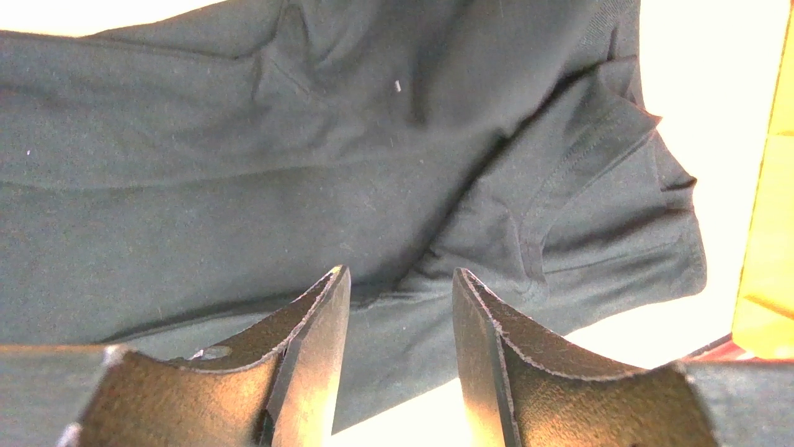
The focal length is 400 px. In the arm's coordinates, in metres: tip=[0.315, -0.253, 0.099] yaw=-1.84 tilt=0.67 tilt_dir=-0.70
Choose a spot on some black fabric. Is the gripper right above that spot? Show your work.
Black fabric: pixel (252, 143)
Spot straight below the gripper: (353, 220)
Error right in the image ~ -0.051 m
Error up in the image ~ 0.044 m
Image right, in the arm's axes = (cos(yaw), sin(yaw)) = (cos(-1.84), sin(-1.84)) = (-0.266, -0.964)
Image up, in the arm's axes = (-sin(yaw), cos(yaw)) = (0.964, -0.266)
Move = error right * image right + error up * image up = -0.051 * (-0.266, -0.964) + 0.044 * (0.964, -0.266) = (0.056, 0.037) m
Goal = tip + move = (0.315, -0.253) + (0.056, 0.037) = (0.371, -0.216) m
Distance to move = sqrt(0.056**2 + 0.037**2) = 0.067 m
Lined up (within 0.02 m)? 0.067 >= 0.02, so no
